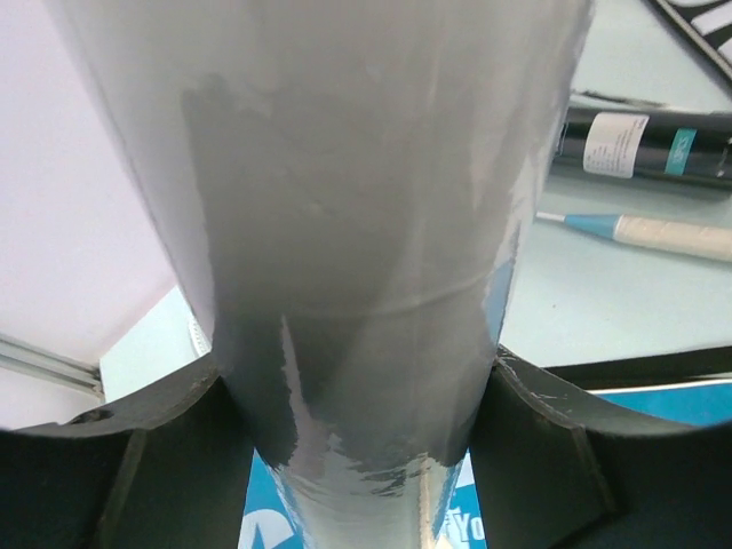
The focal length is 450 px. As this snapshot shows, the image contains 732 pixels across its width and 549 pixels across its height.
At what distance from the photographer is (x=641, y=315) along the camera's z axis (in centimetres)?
37.2

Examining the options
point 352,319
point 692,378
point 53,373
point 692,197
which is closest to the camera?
point 352,319

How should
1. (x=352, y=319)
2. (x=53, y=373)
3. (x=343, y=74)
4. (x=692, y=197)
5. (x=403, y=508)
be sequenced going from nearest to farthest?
(x=343, y=74)
(x=352, y=319)
(x=403, y=508)
(x=692, y=197)
(x=53, y=373)

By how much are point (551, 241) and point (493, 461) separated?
0.378 metres

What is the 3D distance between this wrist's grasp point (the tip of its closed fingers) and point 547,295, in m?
0.318

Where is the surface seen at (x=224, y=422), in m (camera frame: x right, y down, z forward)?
(-0.032, 0.032, 0.099)

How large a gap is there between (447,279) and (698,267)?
15.69 inches

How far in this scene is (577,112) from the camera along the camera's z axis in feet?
1.407

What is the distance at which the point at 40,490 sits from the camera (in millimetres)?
49

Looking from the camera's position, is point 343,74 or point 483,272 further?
point 483,272

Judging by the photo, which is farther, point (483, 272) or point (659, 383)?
point (659, 383)

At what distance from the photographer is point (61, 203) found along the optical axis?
0.578 metres

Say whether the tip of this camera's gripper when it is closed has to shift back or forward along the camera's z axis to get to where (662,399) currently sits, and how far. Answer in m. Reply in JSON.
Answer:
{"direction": "forward", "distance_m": 0.173}

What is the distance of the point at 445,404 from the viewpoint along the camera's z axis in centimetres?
9.1

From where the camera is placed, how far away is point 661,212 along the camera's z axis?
40.2 cm

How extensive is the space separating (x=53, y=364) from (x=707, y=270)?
0.839m

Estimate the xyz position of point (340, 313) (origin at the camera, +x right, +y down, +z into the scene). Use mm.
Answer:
(-4, 5, 67)

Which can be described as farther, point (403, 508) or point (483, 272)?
point (403, 508)

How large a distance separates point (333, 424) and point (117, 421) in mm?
37

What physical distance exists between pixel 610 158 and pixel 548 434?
402 millimetres

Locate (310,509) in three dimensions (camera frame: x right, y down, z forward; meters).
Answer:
(-0.016, 0.063, 0.121)

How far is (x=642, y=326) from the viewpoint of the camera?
368 millimetres

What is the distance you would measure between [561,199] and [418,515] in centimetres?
40.8

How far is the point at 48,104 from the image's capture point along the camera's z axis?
0.518 meters

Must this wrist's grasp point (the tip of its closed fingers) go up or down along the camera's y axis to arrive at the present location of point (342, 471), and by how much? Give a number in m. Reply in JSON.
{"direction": "down", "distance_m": 0.026}

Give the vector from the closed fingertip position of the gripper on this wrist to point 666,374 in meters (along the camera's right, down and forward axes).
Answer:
(0.229, 0.056, 0.190)

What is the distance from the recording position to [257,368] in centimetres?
8.2
